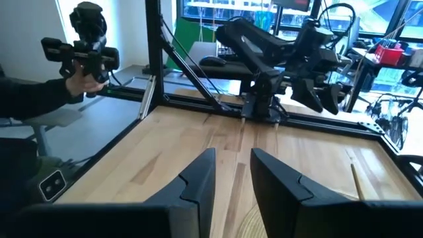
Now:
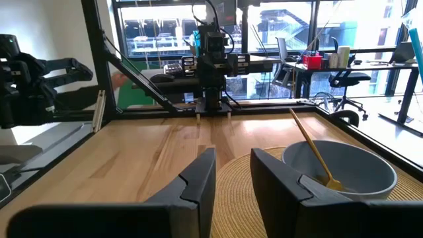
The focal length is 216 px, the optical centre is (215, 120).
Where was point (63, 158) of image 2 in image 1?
[111, 148]
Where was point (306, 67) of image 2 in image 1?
[378, 60]
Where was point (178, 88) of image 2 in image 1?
[228, 74]
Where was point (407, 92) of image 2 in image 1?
out of view
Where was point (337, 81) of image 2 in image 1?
[413, 79]
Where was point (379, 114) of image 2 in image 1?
out of view
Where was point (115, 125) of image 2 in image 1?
[161, 114]
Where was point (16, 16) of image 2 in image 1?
out of view
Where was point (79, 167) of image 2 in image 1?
[123, 164]
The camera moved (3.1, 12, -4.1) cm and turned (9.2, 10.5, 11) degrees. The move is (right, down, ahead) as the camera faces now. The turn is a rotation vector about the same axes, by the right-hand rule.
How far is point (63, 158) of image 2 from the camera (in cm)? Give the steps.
In image 1: (111, 148)
Lens distortion: small
Without the rotation = (111, 148) rotated by (-9.2, -10.5, -11) degrees = (63, 217)
Disparity in y = 217 - 158 = 59 px
Pixels from centre = 217 - 120 = 97 px
Depth = (focal length · move down - pixels from centre · move ahead) / disparity = (216 · 12 - 97 · (-4.1)) / 59 = (2592 - (-397.7)) / 59 = 2989.7 / 59 = 50.7 cm
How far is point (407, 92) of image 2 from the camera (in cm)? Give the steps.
In image 1: out of view, so can't triangulate
Estimated depth ≈ 277.9 cm
